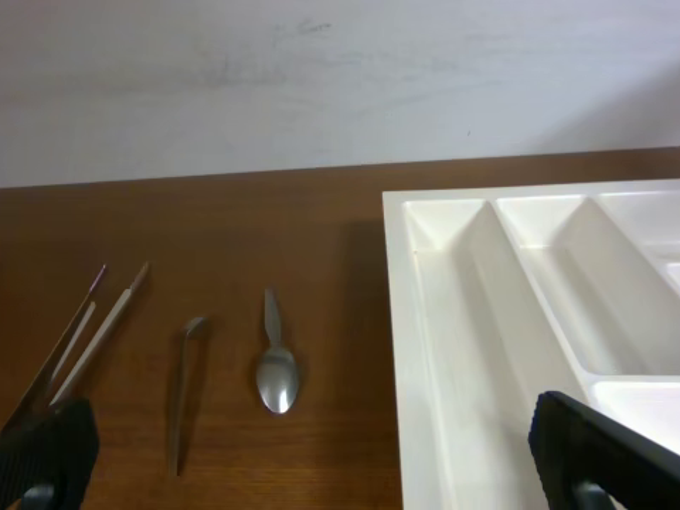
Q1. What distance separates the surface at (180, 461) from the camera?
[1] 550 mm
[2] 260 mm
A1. 2

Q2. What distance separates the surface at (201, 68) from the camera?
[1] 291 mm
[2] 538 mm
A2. 2

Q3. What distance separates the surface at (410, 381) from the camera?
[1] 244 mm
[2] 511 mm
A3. 1

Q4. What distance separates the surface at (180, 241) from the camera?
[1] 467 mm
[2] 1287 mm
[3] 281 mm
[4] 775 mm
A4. 1

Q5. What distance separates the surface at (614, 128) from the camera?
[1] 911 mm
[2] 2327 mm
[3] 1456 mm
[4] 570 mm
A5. 4

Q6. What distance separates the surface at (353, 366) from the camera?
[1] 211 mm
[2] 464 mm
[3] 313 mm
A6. 3

